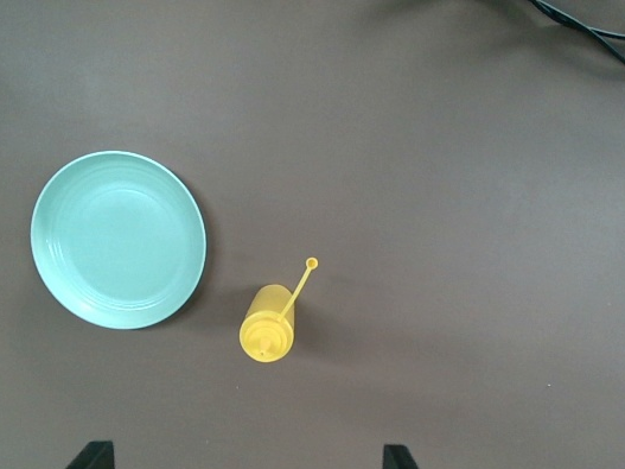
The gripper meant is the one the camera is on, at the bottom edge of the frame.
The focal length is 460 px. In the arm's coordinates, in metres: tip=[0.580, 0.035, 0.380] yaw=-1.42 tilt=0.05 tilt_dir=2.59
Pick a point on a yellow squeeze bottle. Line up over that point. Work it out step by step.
Yellow squeeze bottle: pixel (270, 317)
Spot straight below the gripper: (276, 309)
Error right in the picture ≈ -0.005 m
Error up in the picture ≈ -0.003 m
Picture right, in the arm's axes = (cos(yaw), sin(yaw)) = (cos(-1.42), sin(-1.42)) = (0.150, -0.989)
Picture up, in the arm's axes = (-sin(yaw), cos(yaw)) = (0.989, 0.150)
Move = error right × picture right + error up × picture up = -0.005 × (0.150, -0.989) + (-0.003) × (0.989, 0.150) = (-0.004, 0.004) m
Target = tip + move = (0.580, 0.035) + (-0.004, 0.004) = (0.576, 0.039) m
Length of the move = √((-0.004)² + 0.004²) = 0.006 m
Lined up to begin with (within 0.02 m)? 0.006 < 0.02, so yes
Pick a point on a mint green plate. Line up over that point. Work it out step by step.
Mint green plate: pixel (118, 225)
Spot straight below the gripper: (276, 309)
Error right in the picture ≈ -0.185 m
Error up in the picture ≈ 0.079 m
Picture right, in the arm's axes = (cos(yaw), sin(yaw)) = (cos(-1.42), sin(-1.42)) = (0.150, -0.989)
Picture up, in the arm's axes = (-sin(yaw), cos(yaw)) = (0.989, 0.150)
Move = error right × picture right + error up × picture up = -0.185 × (0.150, -0.989) + 0.079 × (0.989, 0.150) = (0.050, 0.195) m
Target = tip + move = (0.580, 0.035) + (0.050, 0.195) = (0.630, 0.230) m
Length of the move = √(0.050² + 0.195²) = 0.201 m
Lined up to begin with (within 0.02 m)? 0.201 ≥ 0.02, so no
